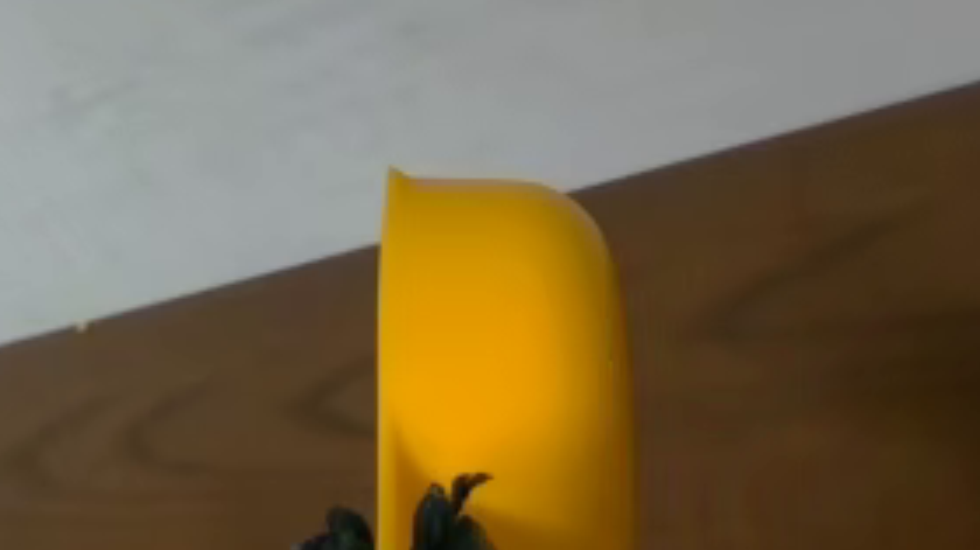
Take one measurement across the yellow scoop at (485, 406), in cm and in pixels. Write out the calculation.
Real size ~ 2.6 cm
Opposite edges: (379, 406), (631, 406)
Size in pixels = 631 - 379 = 252 px
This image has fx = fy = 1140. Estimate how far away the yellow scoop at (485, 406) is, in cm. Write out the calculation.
Depth = focal length * real size / size in pixels = 1140 * 2.6 / 252 = 11.8 cm
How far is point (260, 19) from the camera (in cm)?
53.3
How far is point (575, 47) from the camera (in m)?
0.514
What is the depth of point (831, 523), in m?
0.384
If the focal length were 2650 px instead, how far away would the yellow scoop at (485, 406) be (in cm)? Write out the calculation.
Depth = focal length * real size / size in pixels = 2650 * 2.6 / 252 = 27.3 cm
